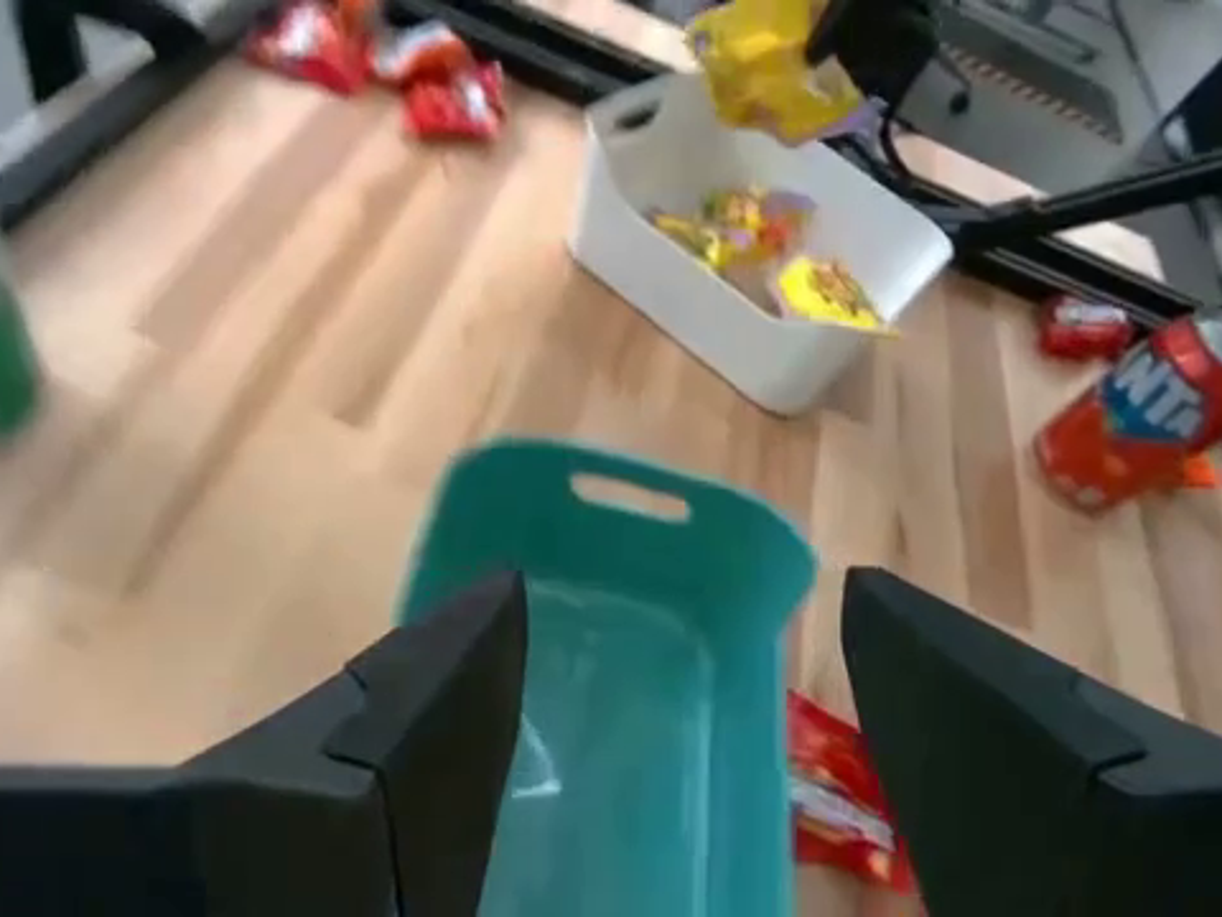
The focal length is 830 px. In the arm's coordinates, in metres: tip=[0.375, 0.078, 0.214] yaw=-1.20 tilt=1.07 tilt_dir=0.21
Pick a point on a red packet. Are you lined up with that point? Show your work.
Red packet: pixel (849, 839)
Where the gripper would land if lowered straight down: below the image
Gap right in the image ≈ 0.145 m
Gap up in the image ≈ 0.037 m
Image right, in the arm's axes = (cos(yaw), sin(yaw)) = (cos(-1.20), sin(-1.20)) = (0.362, -0.932)
Image up, in the arm's axes = (-sin(yaw), cos(yaw)) = (0.932, 0.362)
Move = gap right * image right + gap up * image up = 0.145 * (0.362, -0.932) + 0.037 * (0.932, 0.362) = (0.087, -0.122) m
Target = tip + move = (0.375, 0.078) + (0.087, -0.122) = (0.462, -0.044) m
Distance to move = sqrt(0.087^2 + (-0.122)^2) = 0.150 m
Lined up (within 0.02 m)? 0.150 >= 0.02, so no
